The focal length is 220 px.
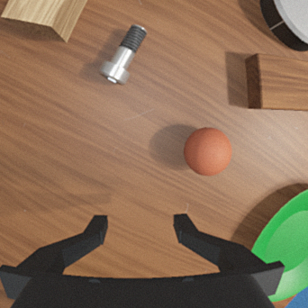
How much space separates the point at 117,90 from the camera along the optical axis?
0.185 m

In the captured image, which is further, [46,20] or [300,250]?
[300,250]

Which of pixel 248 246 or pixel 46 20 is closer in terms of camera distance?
pixel 46 20

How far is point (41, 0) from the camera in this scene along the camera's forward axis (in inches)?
5.05

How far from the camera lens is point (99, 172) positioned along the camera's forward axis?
195mm

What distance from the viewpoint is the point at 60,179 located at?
193mm

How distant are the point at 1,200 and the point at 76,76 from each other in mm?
151

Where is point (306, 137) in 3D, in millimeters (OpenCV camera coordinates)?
(170, -18, 206)

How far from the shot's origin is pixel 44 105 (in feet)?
0.594

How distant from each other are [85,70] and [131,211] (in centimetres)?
13.5

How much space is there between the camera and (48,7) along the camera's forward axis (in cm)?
13.0

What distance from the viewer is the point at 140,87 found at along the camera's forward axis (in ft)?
0.609

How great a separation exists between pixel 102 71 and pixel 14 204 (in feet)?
0.524

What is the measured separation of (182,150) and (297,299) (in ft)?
5.217

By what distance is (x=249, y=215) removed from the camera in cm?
21.4

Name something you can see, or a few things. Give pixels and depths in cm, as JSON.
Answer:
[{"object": "block", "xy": [291, 85], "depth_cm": 16.9}, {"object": "bolt", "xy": [123, 56], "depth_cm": 16.1}, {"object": "can", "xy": [297, 19], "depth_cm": 15.1}, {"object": "ball", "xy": [207, 151], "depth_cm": 15.9}, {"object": "plate", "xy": [302, 238], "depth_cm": 22.3}]

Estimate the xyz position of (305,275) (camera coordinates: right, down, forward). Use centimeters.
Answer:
(21.2, 16.5, 22.4)
